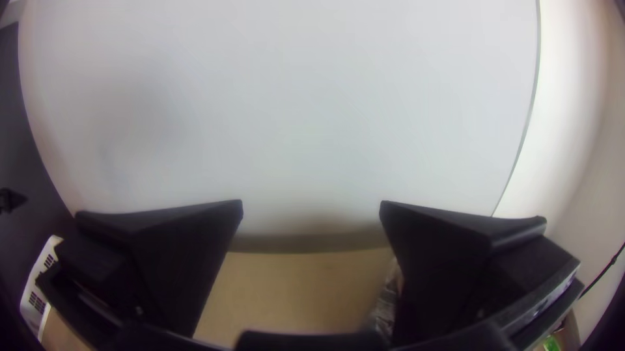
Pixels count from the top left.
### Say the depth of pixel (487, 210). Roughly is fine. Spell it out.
sixty centimetres

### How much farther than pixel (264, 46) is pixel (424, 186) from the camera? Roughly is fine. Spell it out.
sixteen centimetres

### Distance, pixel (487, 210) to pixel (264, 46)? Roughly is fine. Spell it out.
eighty-six centimetres

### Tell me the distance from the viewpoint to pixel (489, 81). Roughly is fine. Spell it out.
thirty-nine centimetres

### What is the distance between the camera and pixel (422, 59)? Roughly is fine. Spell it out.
thirty-eight centimetres

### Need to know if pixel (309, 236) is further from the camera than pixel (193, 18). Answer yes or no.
yes

